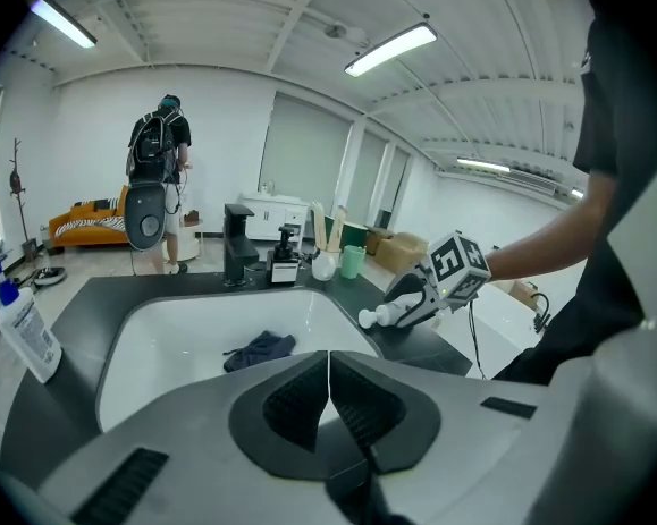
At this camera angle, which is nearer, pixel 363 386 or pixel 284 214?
pixel 363 386

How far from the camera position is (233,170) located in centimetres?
225.4

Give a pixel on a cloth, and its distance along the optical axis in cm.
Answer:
(259, 348), 35.5 cm

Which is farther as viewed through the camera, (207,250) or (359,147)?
(359,147)

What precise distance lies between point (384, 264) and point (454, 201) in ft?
9.96

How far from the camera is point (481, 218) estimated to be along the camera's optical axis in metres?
3.35

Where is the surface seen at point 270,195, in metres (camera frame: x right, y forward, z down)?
(-0.929, 2.600, -1.090)

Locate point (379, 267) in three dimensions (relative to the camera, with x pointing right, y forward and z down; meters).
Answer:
(0.936, 3.076, 0.081)

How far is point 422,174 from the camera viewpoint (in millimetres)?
4031

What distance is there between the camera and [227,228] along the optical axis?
319 millimetres

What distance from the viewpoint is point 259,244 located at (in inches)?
104.78

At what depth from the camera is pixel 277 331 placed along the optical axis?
40.8 centimetres

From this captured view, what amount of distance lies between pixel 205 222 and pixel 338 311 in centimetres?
284.4

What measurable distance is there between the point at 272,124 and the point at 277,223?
1703 millimetres

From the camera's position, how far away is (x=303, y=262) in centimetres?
216.1

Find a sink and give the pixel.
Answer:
[150,332]

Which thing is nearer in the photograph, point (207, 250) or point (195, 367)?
point (195, 367)

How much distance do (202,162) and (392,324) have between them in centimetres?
302.0

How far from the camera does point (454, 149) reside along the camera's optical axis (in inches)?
108.27
